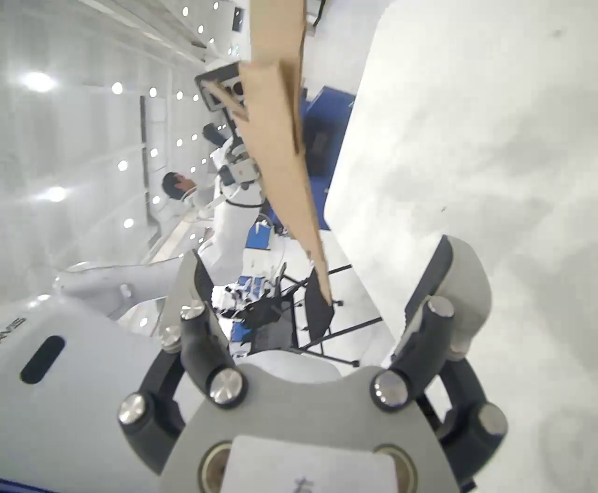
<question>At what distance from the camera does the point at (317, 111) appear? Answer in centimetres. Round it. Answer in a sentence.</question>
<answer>I'd estimate 90 centimetres.</answer>
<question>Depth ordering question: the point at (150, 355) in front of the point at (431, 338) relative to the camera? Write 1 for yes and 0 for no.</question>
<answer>0</answer>
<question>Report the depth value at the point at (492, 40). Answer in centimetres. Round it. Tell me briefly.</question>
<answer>Around 25 centimetres.</answer>
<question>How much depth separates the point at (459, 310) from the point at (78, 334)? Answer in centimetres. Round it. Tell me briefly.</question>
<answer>Close to 21 centimetres.</answer>
